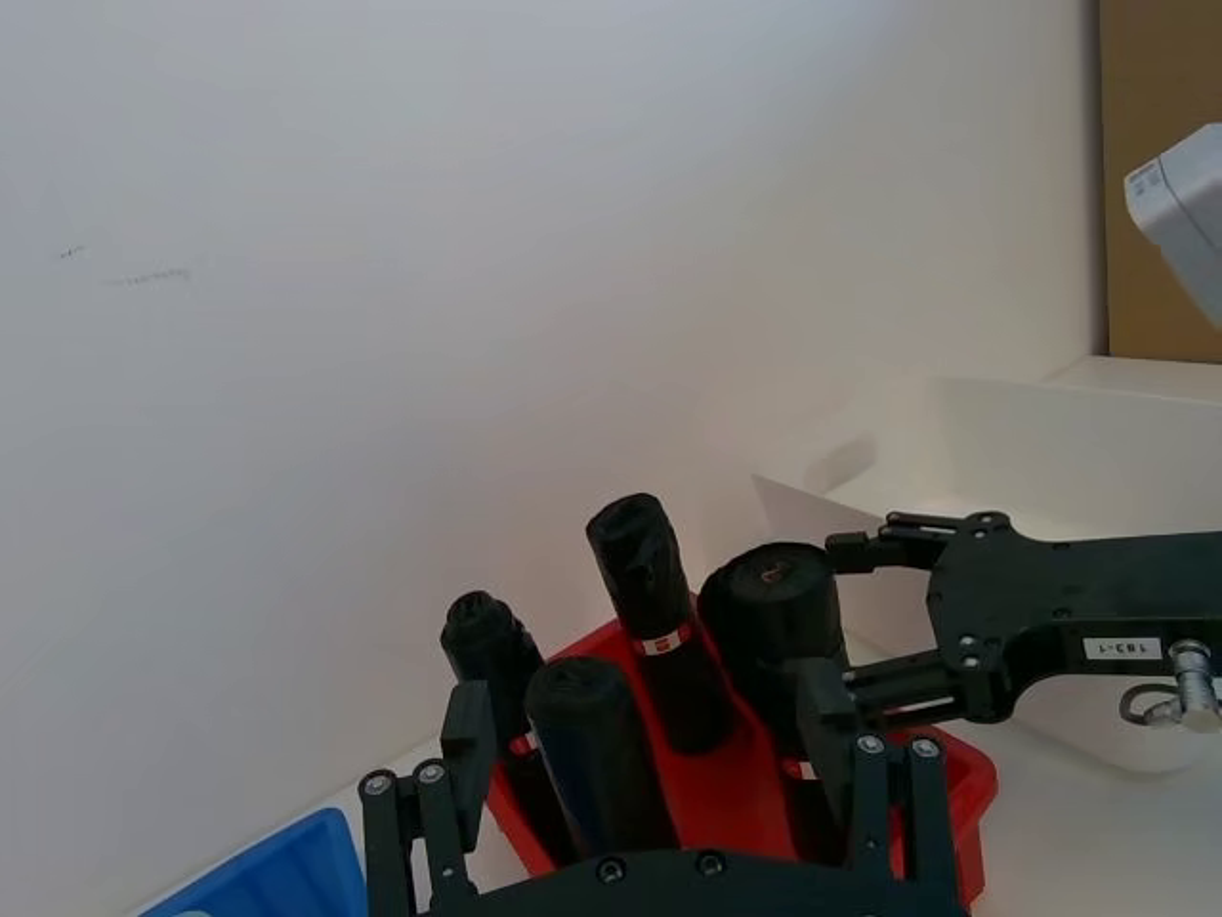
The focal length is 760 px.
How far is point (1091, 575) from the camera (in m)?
0.251
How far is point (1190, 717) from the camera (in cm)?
21.3
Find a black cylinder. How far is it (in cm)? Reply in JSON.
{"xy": [634, 543], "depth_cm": 38.9}
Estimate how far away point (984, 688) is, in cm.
24.0
